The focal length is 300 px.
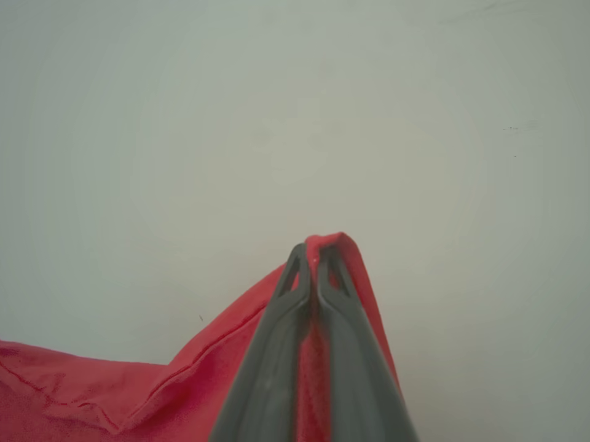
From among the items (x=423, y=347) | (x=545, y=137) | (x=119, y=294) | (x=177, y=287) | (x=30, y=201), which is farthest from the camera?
(x=30, y=201)

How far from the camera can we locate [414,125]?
0.996 feet

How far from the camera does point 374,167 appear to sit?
12.71 inches

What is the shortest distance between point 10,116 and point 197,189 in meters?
0.484

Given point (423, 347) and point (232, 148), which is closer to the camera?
point (423, 347)

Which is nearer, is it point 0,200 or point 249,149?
point 249,149

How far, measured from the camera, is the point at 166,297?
1.579ft

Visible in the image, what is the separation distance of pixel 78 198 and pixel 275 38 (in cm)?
46.1

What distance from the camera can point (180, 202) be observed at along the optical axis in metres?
0.467

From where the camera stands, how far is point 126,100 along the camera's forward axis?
531 mm

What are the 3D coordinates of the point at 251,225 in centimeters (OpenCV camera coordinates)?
(-5.6, 0.6, 39.7)

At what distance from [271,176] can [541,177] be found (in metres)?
0.285

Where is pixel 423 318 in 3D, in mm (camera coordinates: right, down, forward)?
(144, 109, 315)

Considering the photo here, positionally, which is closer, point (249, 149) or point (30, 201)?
point (249, 149)

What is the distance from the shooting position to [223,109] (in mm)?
461

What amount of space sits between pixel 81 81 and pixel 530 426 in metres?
0.825

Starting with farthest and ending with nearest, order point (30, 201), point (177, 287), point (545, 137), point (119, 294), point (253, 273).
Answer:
point (30, 201), point (119, 294), point (177, 287), point (253, 273), point (545, 137)

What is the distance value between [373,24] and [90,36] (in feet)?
1.534

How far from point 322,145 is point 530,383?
1.144ft

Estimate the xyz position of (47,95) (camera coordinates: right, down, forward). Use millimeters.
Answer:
(-451, -229, 593)

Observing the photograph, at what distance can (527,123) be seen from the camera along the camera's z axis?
0.849 feet

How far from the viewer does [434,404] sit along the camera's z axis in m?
0.318

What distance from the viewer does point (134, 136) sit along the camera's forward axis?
53.2 centimetres
